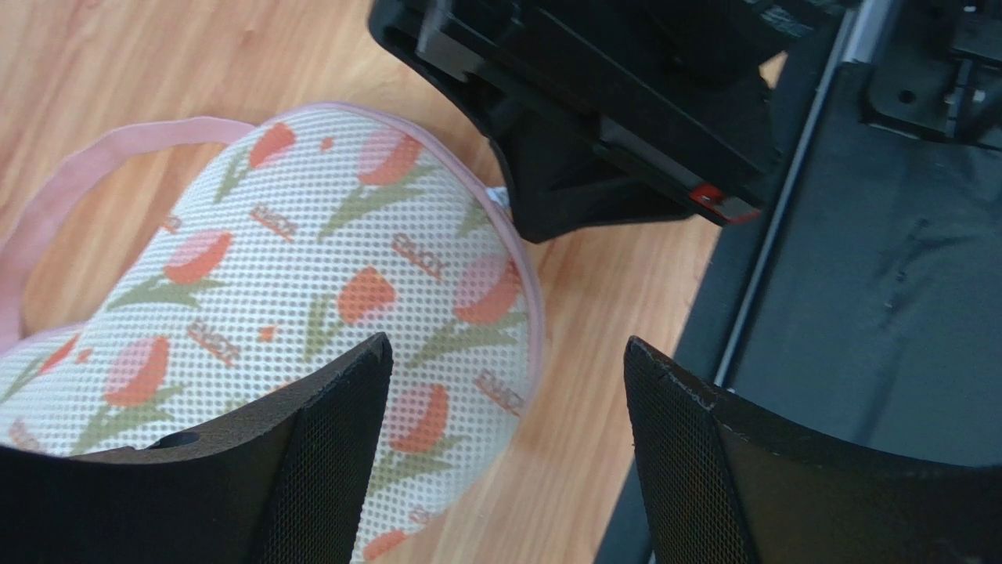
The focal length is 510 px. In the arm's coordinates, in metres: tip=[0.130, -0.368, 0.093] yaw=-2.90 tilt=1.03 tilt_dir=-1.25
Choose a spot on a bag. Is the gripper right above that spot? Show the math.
Bag: at (335, 237)
Where the gripper would land: (517, 353)
Error right in the picture ~ -0.068 m
Error up in the picture ~ 0.042 m
Picture right, in the arm's axes = (cos(yaw), sin(yaw)) = (cos(-2.90), sin(-2.90)) = (-0.971, -0.239)
Picture up, in the arm's axes = (-sin(yaw), cos(yaw)) = (0.239, -0.971)
Move = error right * picture right + error up * picture up = -0.068 * (-0.971, -0.239) + 0.042 * (0.239, -0.971) = (0.076, -0.025) m
New position = tip + move = (0.130, -0.368) + (0.076, -0.025) = (0.206, -0.393) m
Distance to move = sqrt(0.076**2 + (-0.025)**2) = 0.080 m
Lined up (within 0.02 m)? 0.080 >= 0.02, so no
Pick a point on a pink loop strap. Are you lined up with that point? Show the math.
Pink loop strap: at (127, 142)
Where the gripper would land: (517, 353)
Error right in the picture ~ -0.217 m
Error up in the picture ~ 0.111 m
Picture right, in the arm's axes = (cos(yaw), sin(yaw)) = (cos(-2.90), sin(-2.90)) = (-0.971, -0.239)
Picture up, in the arm's axes = (-sin(yaw), cos(yaw)) = (0.239, -0.971)
Move = error right * picture right + error up * picture up = -0.217 * (-0.971, -0.239) + 0.111 * (0.239, -0.971) = (0.237, -0.056) m
New position = tip + move = (0.130, -0.368) + (0.237, -0.056) = (0.367, -0.424) m
Distance to move = sqrt(0.237**2 + (-0.056)**2) = 0.244 m
Lined up (within 0.02 m)? 0.244 >= 0.02, so no
